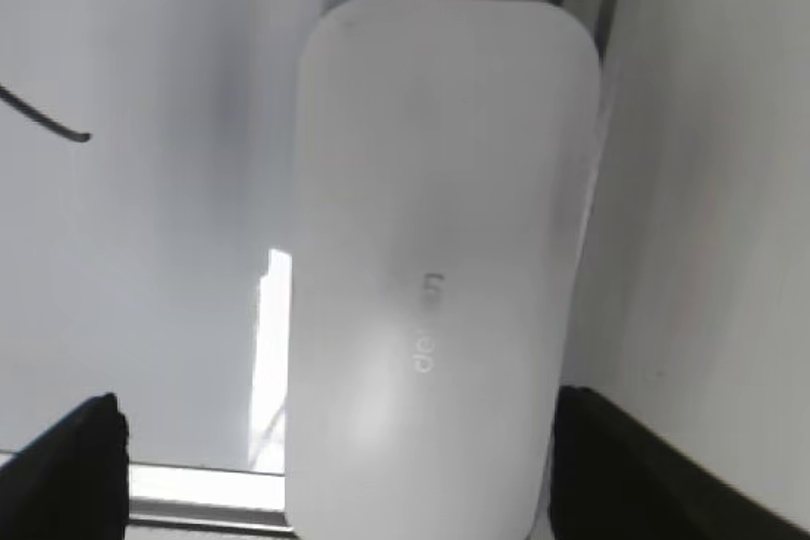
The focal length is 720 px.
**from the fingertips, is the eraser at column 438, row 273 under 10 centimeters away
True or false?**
true

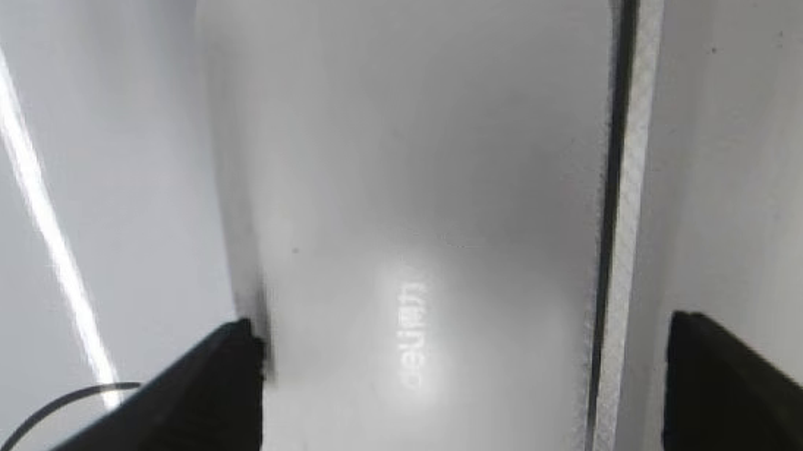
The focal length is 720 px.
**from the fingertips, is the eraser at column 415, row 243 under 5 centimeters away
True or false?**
true

